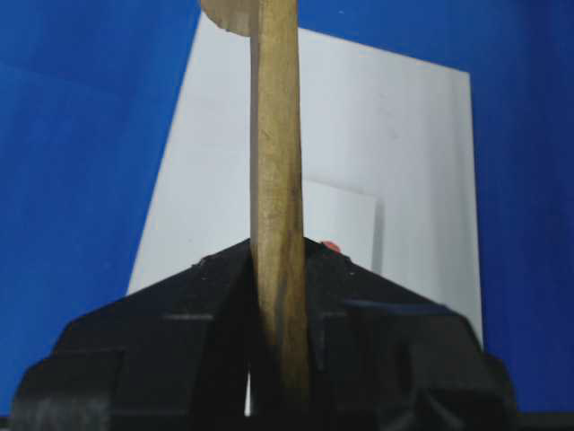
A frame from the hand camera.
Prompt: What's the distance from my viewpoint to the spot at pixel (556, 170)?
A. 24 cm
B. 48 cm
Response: B

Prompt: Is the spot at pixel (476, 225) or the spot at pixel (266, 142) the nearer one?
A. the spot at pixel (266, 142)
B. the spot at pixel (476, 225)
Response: A

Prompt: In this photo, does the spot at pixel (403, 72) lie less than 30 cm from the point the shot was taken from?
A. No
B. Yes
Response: A

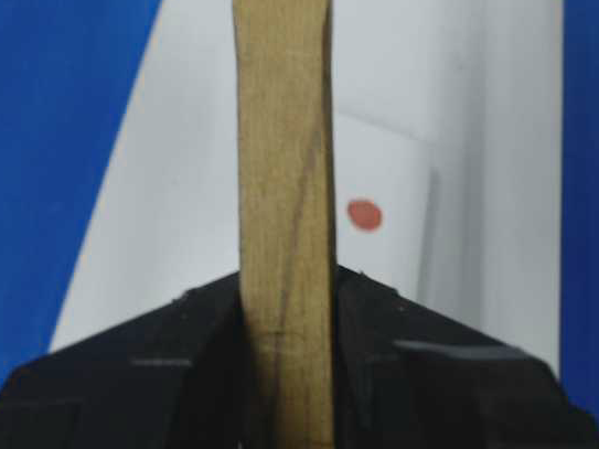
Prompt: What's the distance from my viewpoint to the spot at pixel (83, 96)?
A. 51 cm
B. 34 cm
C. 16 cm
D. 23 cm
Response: B

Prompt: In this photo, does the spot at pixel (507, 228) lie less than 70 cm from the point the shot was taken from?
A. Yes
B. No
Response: A

